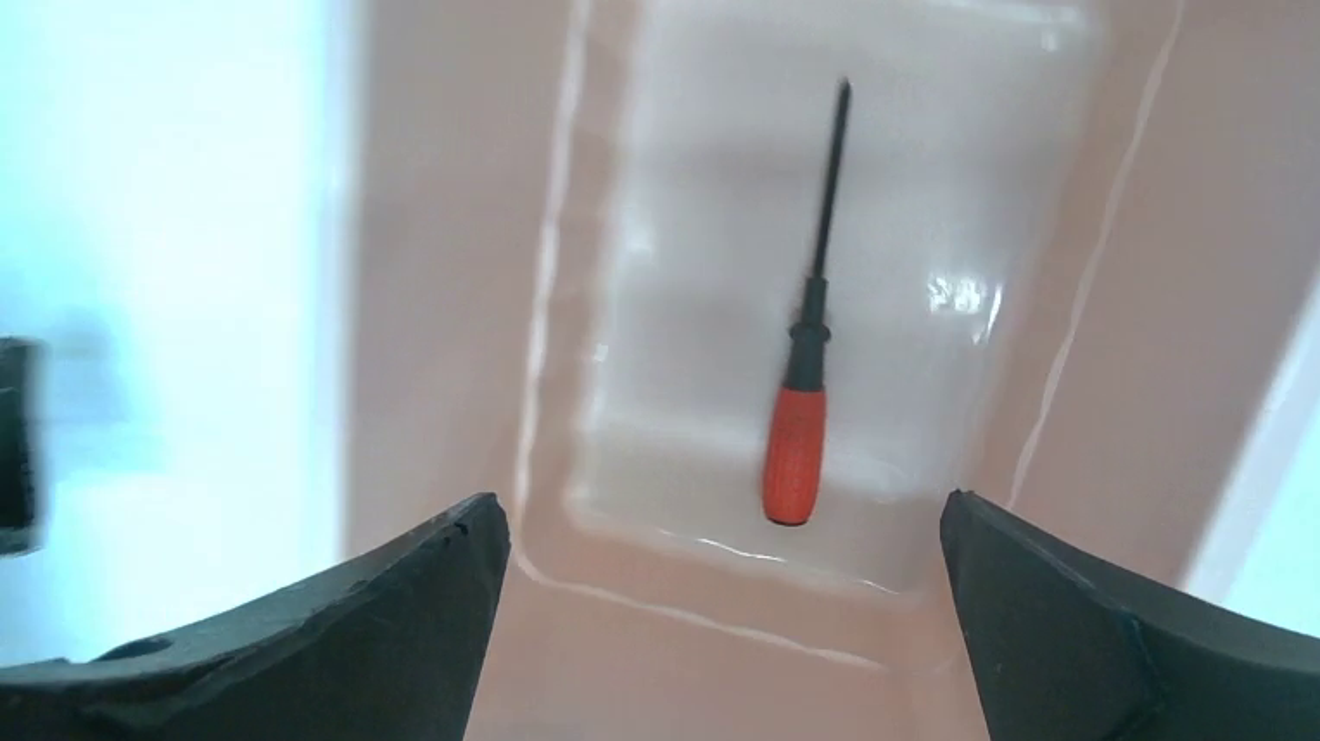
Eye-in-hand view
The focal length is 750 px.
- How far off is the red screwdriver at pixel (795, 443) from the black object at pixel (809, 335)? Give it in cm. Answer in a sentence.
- From the black object at pixel (809, 335) to the red screwdriver at pixel (795, 443) it is 4.2cm.
